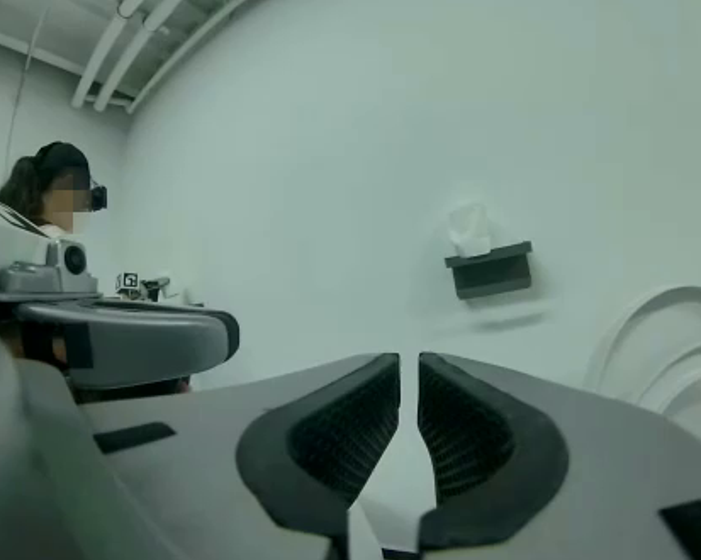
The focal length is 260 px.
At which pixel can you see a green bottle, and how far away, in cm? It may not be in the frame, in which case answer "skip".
skip

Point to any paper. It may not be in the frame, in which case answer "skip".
(469,226)

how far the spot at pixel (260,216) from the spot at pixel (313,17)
81.4cm

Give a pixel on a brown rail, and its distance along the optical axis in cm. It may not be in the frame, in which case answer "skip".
skip

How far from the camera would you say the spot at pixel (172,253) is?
118.9cm

